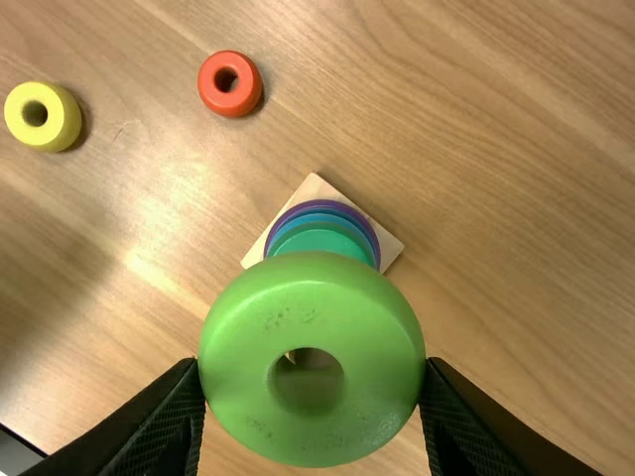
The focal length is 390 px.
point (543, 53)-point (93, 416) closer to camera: point (543, 53)
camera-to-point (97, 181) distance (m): 0.289
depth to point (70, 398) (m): 0.310
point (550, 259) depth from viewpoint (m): 0.286
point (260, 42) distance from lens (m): 0.273
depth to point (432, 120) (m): 0.277
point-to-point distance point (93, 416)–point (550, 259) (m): 0.381
